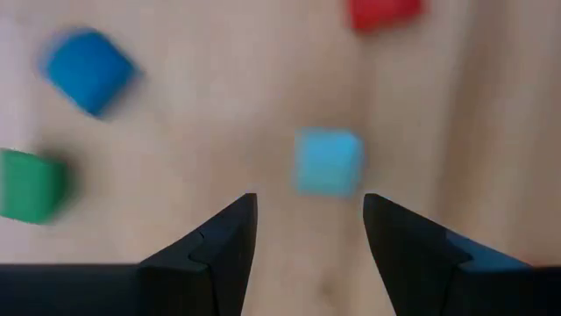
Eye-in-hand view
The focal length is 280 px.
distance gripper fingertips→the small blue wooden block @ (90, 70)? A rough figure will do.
12 cm

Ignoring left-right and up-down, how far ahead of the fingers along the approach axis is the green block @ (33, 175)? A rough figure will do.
4 cm

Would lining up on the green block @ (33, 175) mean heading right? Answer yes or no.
no

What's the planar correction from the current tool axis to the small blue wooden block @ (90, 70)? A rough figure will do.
10 cm to the left and 5 cm up

